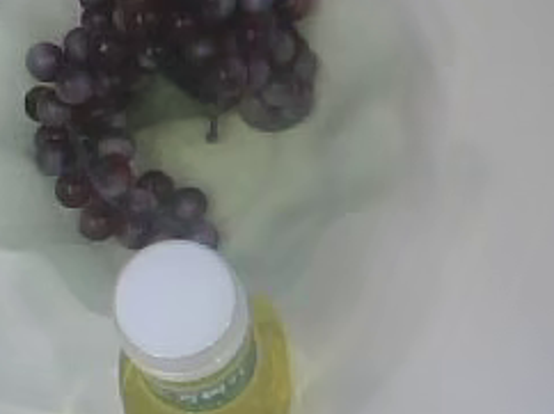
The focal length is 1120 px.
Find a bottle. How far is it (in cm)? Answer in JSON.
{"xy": [207, 357], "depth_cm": 33.6}
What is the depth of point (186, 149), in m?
0.579
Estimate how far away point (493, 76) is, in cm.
58.0
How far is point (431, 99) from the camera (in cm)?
58.0
